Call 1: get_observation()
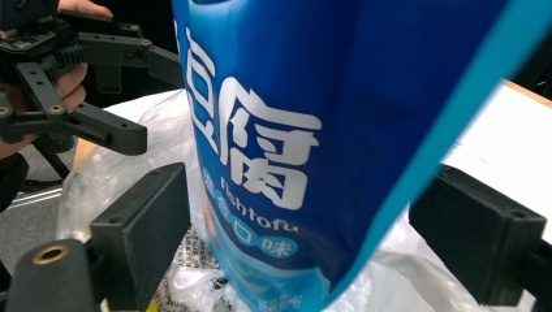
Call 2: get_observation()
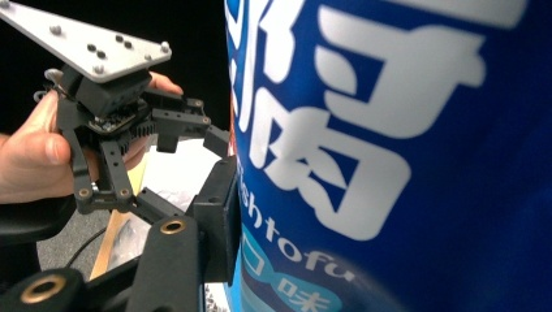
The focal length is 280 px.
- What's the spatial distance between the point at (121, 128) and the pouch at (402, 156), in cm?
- 20.9 cm
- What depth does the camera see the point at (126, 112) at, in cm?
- 20.7 cm
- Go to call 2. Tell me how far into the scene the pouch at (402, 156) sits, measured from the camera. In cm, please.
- 4.1 cm
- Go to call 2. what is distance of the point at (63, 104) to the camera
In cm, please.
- 19.1 cm
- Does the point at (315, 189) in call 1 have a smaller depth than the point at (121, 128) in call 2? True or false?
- true
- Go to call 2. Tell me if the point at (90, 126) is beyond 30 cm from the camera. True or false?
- false
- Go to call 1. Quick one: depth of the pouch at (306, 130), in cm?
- 7.1 cm
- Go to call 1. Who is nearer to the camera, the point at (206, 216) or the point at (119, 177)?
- the point at (206, 216)
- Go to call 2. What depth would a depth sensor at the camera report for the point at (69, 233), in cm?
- 109.2 cm
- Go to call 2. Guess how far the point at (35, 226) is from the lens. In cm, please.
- 27.5 cm
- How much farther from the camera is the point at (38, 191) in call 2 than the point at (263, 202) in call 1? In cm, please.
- 14.7 cm
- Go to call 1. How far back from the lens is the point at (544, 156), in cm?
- 27.7 cm
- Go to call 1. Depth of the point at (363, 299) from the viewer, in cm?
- 18.2 cm
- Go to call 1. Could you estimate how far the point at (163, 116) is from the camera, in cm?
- 27.1 cm
